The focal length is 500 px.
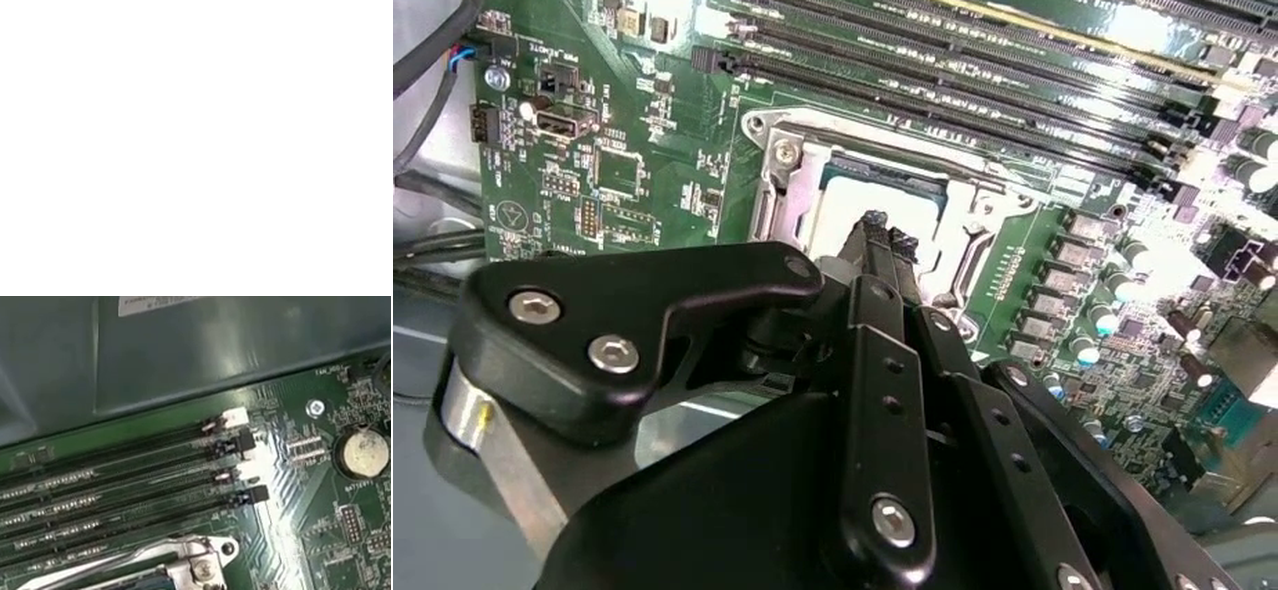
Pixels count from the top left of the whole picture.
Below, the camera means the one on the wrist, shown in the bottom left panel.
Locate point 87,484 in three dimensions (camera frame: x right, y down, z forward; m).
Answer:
(-0.043, 0.016, 0.192)

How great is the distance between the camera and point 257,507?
20.8 cm

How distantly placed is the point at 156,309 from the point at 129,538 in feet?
0.367

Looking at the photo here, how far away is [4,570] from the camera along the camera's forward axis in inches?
7.16

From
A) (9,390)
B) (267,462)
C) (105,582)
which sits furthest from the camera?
(267,462)

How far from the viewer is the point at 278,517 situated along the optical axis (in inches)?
8.23

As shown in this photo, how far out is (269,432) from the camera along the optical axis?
21.3cm

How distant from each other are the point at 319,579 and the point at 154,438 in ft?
0.298

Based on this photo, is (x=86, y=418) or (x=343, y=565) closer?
(x=86, y=418)

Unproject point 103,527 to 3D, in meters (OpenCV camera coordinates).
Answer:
(-0.036, 0.033, 0.191)

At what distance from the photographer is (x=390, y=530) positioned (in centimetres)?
21.9

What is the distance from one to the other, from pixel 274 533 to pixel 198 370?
0.261ft

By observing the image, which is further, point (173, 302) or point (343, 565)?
point (343, 565)

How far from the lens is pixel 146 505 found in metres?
0.196

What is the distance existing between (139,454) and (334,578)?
0.320 ft

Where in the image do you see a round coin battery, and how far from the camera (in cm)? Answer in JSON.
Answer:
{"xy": [361, 452], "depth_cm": 21.4}

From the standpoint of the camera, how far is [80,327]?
0.101 m

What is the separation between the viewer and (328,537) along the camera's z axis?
0.213 m
